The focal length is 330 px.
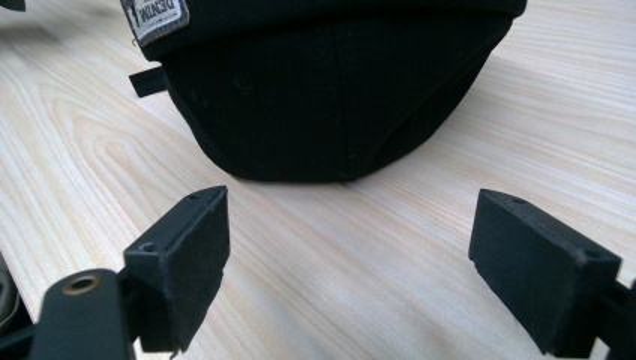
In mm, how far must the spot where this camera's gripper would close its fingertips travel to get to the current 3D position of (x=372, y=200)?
53

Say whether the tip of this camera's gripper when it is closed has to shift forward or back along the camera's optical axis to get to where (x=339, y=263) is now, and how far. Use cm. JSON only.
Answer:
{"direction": "forward", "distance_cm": 2.8}

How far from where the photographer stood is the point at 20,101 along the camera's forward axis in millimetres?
269

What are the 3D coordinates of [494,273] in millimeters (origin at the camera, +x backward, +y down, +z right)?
(-87, 25, 48)

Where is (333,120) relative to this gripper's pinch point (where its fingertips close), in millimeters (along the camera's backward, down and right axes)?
(-22, -31, -2)

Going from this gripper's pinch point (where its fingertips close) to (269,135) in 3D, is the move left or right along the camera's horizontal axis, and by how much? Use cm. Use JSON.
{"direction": "left", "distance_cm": 3.0}

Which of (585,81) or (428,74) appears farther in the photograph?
(585,81)

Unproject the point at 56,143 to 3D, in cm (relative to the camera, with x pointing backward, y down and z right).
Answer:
(-22.3, -2.5, -18.0)

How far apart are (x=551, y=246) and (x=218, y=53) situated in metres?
0.12

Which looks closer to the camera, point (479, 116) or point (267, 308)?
point (267, 308)

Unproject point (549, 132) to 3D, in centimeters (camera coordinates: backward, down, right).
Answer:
(-18.2, -2.6, 13.1)

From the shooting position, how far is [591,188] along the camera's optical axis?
0.15 m

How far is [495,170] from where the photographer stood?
0.17m

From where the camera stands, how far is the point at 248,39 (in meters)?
0.11

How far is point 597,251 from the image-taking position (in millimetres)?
63

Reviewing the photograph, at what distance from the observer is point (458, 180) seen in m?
0.17

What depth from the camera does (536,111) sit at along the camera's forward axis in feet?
0.64

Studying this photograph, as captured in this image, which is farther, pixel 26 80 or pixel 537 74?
pixel 26 80

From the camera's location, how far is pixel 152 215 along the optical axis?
6.67 inches

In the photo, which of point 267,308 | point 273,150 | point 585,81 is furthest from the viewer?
point 585,81

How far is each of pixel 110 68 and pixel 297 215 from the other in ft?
0.83

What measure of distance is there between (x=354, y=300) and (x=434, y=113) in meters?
0.10

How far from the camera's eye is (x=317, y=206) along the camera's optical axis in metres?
0.16

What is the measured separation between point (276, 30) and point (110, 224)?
133 millimetres

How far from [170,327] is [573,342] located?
0.08m

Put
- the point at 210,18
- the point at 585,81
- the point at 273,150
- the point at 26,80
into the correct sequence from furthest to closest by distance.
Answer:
the point at 26,80 > the point at 585,81 > the point at 273,150 > the point at 210,18

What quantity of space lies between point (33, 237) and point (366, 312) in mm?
173
